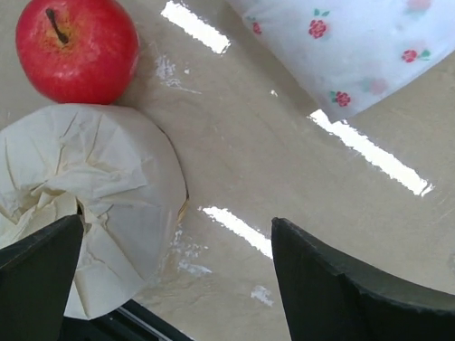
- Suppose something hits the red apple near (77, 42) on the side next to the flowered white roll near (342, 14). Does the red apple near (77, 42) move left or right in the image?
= left
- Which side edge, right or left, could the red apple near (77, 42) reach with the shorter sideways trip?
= left
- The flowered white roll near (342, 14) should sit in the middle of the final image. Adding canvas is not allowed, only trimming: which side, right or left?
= left
